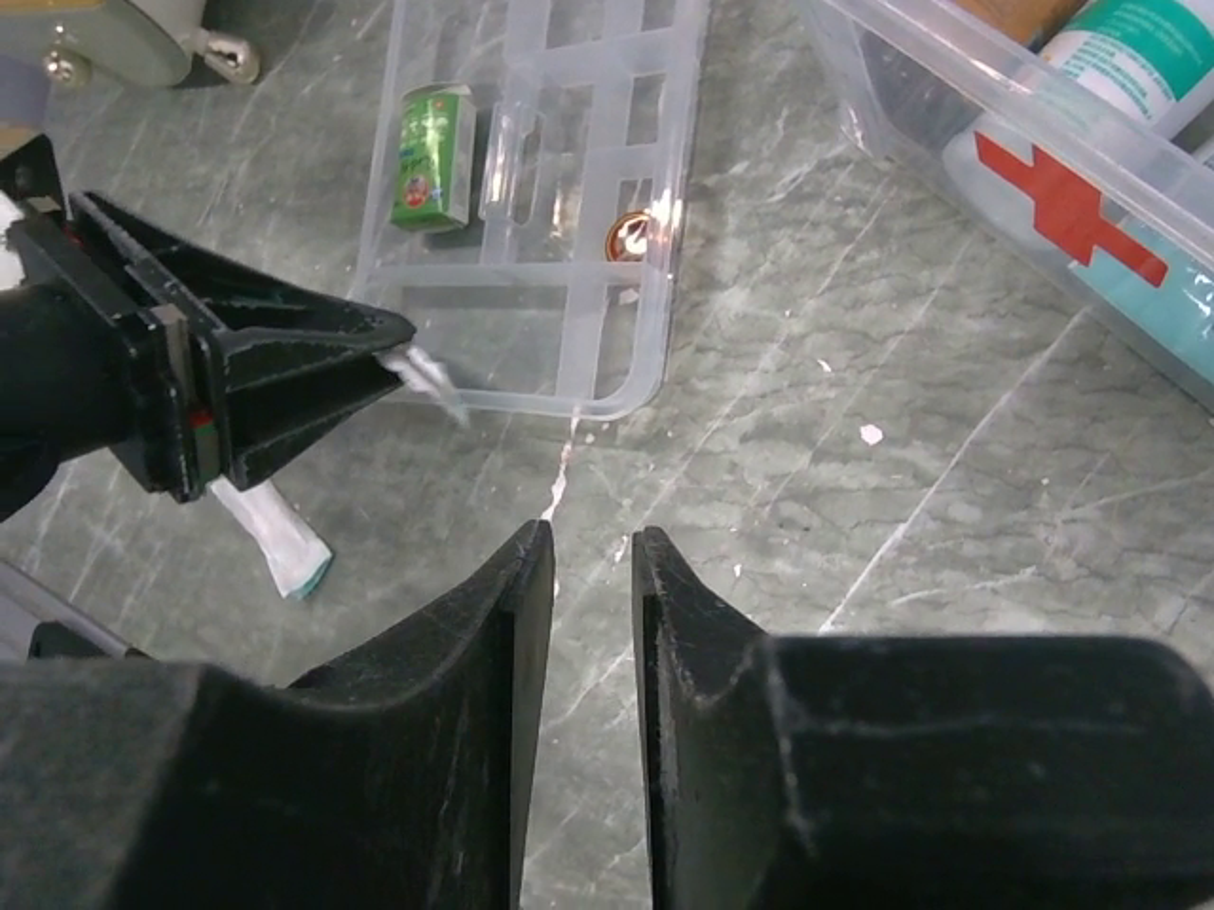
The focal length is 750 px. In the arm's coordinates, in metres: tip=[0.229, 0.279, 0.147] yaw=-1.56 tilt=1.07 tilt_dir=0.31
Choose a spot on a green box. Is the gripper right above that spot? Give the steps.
Green box: pixel (431, 198)
Where the gripper would land: (793, 534)
Error right in the image ≈ -0.150 m
Error up in the image ≈ 0.148 m
Image right, in the arm's axes = (cos(yaw), sin(yaw)) = (cos(-1.56), sin(-1.56)) = (0.011, -1.000)
Image up, in the arm's axes = (-sin(yaw), cos(yaw)) = (1.000, 0.011)
Move = error right × image right + error up × image up = -0.150 × (0.011, -1.000) + 0.148 × (1.000, 0.011) = (0.146, 0.152) m
Goal = tip + move = (0.229, 0.279) + (0.146, 0.152) = (0.375, 0.431) m
Distance to move = √(0.146² + 0.152²) = 0.211 m
Lined up (within 0.02 m)? 0.211 ≥ 0.02, so no
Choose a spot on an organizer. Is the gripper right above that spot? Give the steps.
Organizer: pixel (541, 327)
Where the gripper would land: (793, 534)
Error right in the image ≈ -0.108 m
Error up in the image ≈ 0.089 m
Image right, in the arm's axes = (cos(yaw), sin(yaw)) = (cos(-1.56), sin(-1.56)) = (0.011, -1.000)
Image up, in the arm's axes = (-sin(yaw), cos(yaw)) = (1.000, 0.011)
Move = error right × image right + error up × image up = -0.108 × (0.011, -1.000) + 0.089 × (1.000, 0.011) = (0.088, 0.109) m
Goal = tip + move = (0.229, 0.279) + (0.088, 0.109) = (0.317, 0.388) m
Distance to move = √(0.088² + 0.109²) = 0.140 m
Lined up (within 0.02 m)? 0.140 ≥ 0.02, so no
